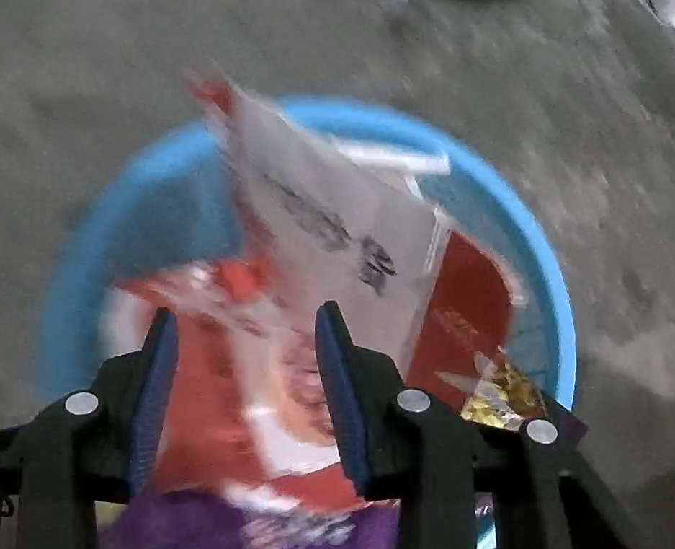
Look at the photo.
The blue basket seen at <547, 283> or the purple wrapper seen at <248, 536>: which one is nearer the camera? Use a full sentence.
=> Of the blue basket seen at <547, 283> and the purple wrapper seen at <248, 536>, the one in front from the camera's view is the purple wrapper.
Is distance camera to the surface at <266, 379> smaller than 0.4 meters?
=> yes
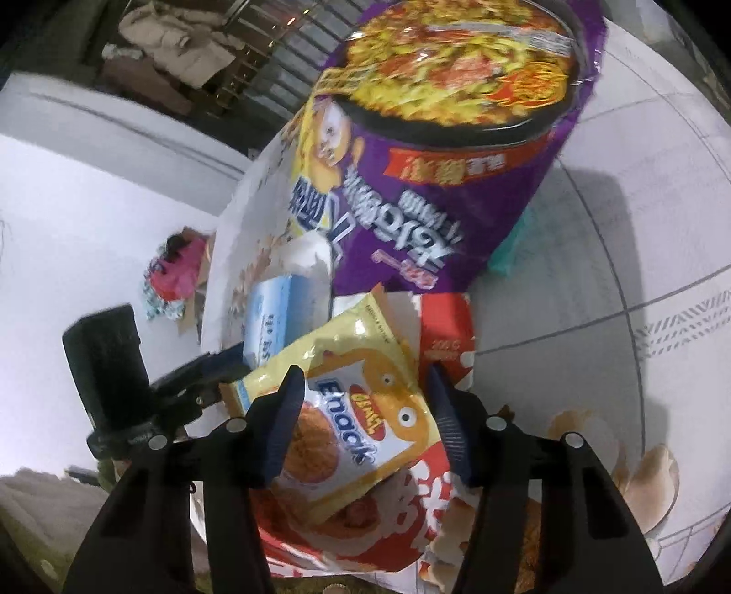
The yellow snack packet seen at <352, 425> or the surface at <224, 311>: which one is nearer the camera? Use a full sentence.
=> Of the yellow snack packet seen at <352, 425> and the surface at <224, 311>, the one in front from the camera's view is the yellow snack packet seen at <352, 425>.
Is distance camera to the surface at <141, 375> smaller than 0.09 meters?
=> no
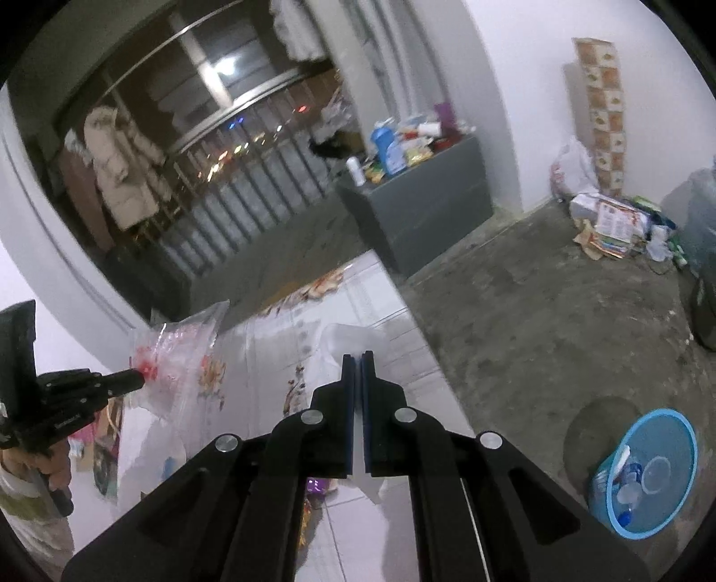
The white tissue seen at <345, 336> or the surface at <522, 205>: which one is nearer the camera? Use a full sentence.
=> Of the white tissue seen at <345, 336> and the surface at <522, 205>, the one in front from the camera's view is the white tissue seen at <345, 336>.
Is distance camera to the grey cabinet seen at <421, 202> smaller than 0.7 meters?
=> no
